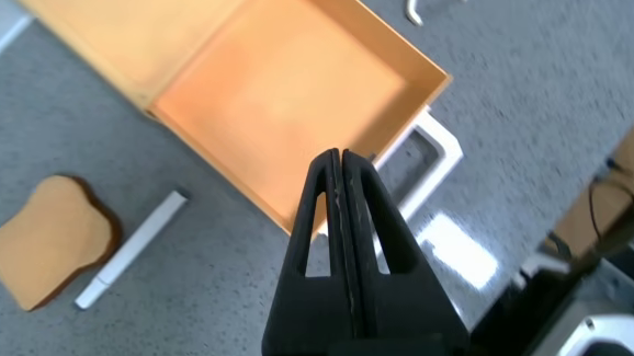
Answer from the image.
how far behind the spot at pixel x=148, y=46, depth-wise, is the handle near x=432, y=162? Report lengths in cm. roughly 6.7 centimeters
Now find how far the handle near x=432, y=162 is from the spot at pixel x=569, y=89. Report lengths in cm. roughly 16.5 centimeters
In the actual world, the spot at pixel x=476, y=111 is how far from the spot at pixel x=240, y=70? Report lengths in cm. roughly 24.5 centimeters
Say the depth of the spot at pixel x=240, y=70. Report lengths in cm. roughly 35.9 centimeters
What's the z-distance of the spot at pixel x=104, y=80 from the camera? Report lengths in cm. roughly 36.4 centimeters
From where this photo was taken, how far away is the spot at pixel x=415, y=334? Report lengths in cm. roughly 6.5 centimeters
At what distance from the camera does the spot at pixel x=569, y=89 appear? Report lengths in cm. roughly 37.0 centimeters
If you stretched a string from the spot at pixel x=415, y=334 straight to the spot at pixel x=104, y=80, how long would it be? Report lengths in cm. roughly 40.5 centimeters
